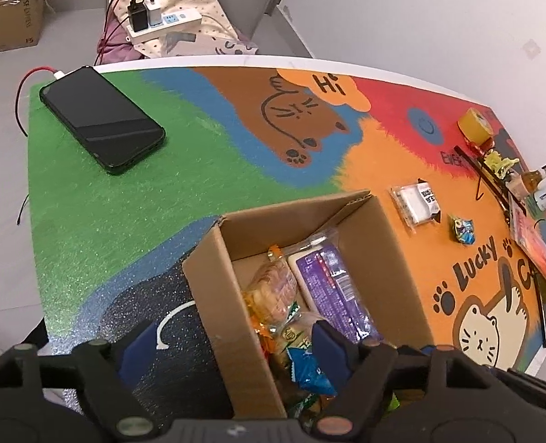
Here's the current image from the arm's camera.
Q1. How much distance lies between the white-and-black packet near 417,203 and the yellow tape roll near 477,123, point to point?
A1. 36 cm

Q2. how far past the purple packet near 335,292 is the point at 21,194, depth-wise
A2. 60 cm

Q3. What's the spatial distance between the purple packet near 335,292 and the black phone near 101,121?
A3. 28 cm

